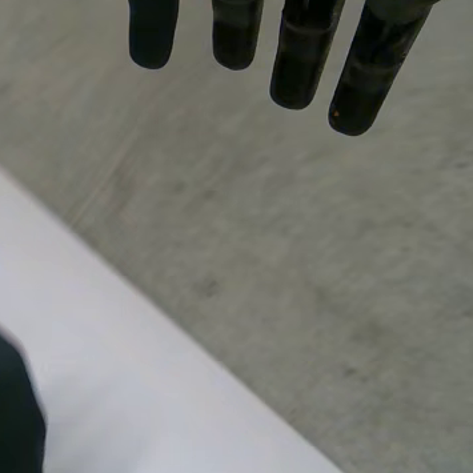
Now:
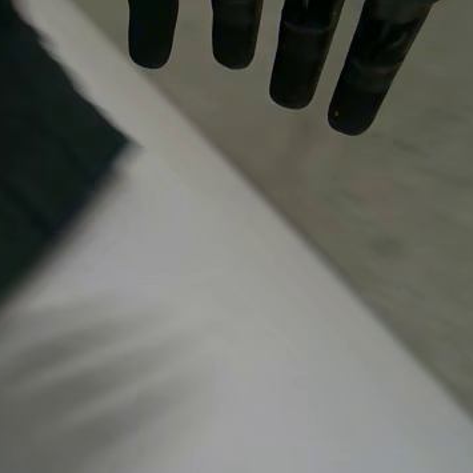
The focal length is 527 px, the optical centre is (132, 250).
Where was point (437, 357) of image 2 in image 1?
[263, 381]
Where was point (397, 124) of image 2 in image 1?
[201, 175]
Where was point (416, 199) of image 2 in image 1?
[226, 242]
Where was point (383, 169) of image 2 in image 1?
[195, 217]
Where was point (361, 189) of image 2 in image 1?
[179, 237]
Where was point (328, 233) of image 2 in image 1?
[156, 279]
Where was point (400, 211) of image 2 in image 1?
[214, 254]
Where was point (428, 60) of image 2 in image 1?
[218, 117]
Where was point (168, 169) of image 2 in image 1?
out of view
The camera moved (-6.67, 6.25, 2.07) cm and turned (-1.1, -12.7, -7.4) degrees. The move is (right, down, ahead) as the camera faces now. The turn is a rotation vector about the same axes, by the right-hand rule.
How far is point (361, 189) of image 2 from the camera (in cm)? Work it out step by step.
Same point in image 1: (179, 237)
Lens distortion: small
Without the rotation = (179, 237) rotated by (1.1, 12.7, 7.4) degrees = (303, 240)
Shift in x = 303 - 361 = -58 px
Pixels from centre = 303 - 132 = 171 px
Depth = (focal length × move right - pixels from centre × move ahead) / shift = (527 × (-6.67) - 171 × 2.07) / (-58) = (-3515.09 - 353.97) / (-58) = -3869.06 / (-58) = 66.7 cm
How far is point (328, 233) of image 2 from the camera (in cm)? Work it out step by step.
Same point in image 1: (156, 279)
Lens distortion: small
Without the rotation = (156, 279) rotated by (1.1, 12.7, 7.4) degrees = (272, 280)
Shift in x = 272 - 328 = -56 px
Pixels from centre = 272 - 132 = 140 px
Depth = (focal length × move right - pixels from centre × move ahead) / shift = (527 × (-6.67) - 140 × 2.07) / (-56) = (-3515.09 - 289.8) / (-56) = -3804.89 / (-56) = 67.9 cm
